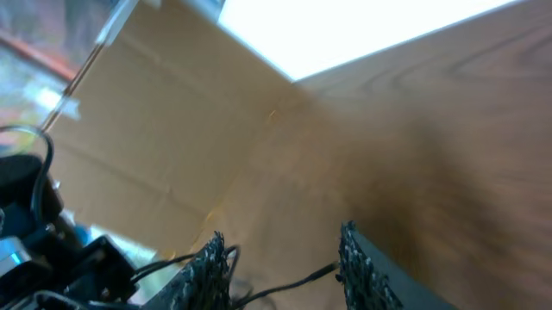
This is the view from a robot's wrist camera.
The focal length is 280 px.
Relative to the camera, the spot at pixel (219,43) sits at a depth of 97.2 cm.
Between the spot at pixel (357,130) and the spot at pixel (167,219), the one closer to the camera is the spot at pixel (357,130).
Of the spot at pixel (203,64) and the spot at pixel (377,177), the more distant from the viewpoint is the spot at pixel (203,64).
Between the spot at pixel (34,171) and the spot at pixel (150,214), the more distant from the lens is the spot at pixel (150,214).
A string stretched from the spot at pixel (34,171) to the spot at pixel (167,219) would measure 77.2 cm.
